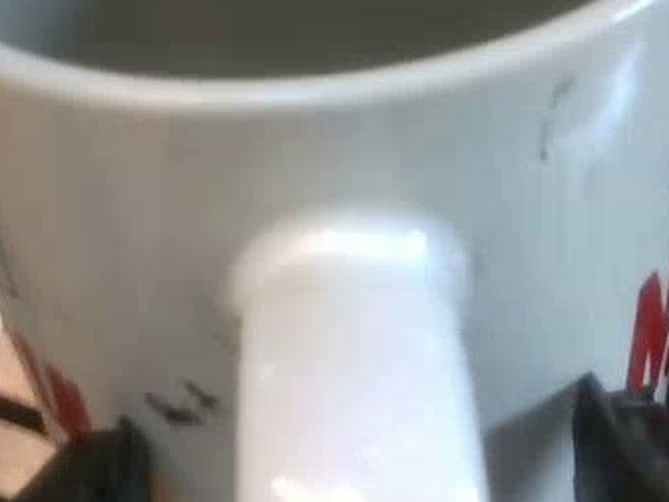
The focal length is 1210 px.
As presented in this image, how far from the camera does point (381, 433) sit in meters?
0.094

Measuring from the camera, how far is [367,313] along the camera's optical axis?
0.312 ft

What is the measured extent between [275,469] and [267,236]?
1.8cm

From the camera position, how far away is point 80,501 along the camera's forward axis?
0.335ft

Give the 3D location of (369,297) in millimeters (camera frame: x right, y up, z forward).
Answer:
(3, -4, 96)

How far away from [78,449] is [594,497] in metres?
0.051

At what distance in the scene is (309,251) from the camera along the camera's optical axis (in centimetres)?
9.6

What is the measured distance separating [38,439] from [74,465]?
9.3 cm

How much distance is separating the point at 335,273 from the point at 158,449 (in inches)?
1.62

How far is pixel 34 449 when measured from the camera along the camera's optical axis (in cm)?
19.7

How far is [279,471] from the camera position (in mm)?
93

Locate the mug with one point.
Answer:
[289, 174]

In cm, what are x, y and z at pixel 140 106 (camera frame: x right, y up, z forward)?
(-1.5, 1.1, 9.1)

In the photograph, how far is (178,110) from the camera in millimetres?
91

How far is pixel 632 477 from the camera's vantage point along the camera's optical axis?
10.9cm
